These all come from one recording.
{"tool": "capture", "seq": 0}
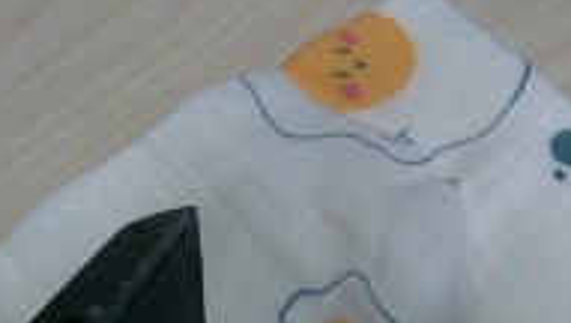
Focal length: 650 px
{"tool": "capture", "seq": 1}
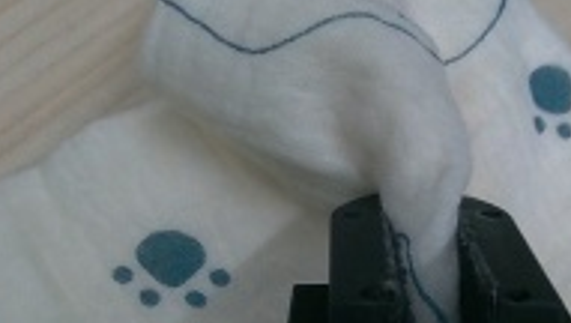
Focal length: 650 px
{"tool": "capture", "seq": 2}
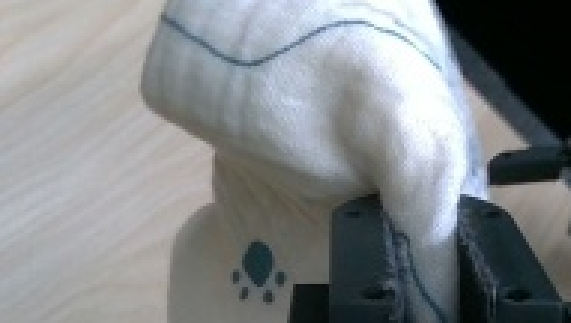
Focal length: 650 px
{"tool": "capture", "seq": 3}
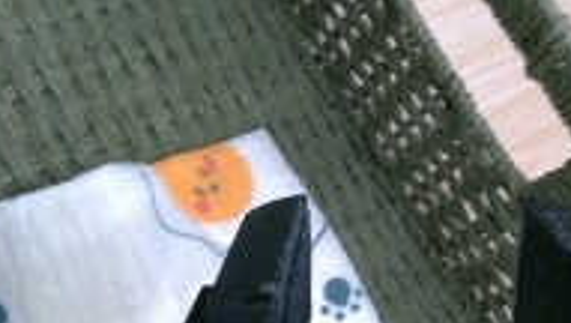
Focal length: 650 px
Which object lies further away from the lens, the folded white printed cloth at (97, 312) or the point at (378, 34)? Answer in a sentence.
Between the folded white printed cloth at (97, 312) and the point at (378, 34), the greater distance from the camera belongs to the point at (378, 34).
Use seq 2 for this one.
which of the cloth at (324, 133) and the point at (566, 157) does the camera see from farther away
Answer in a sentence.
Between the cloth at (324, 133) and the point at (566, 157), the object deeper in the scene is the point at (566, 157).
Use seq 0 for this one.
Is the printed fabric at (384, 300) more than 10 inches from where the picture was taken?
No
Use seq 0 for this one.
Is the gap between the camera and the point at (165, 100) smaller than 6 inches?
No
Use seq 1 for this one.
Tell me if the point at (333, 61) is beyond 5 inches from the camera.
No
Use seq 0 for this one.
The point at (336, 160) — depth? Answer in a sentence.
In camera coordinates, the point at (336, 160) has a depth of 5.9 inches.
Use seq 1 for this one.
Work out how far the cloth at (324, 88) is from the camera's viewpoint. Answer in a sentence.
The cloth at (324, 88) lies at roughly 3.9 inches from the camera.
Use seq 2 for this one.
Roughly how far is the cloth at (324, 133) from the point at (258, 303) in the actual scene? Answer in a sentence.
The point at (258, 303) lies at a distance from the cloth at (324, 133) of about 2.1 inches.
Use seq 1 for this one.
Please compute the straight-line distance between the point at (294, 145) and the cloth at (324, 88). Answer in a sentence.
The point at (294, 145) and the cloth at (324, 88) sit about 0.4 inches from each other.
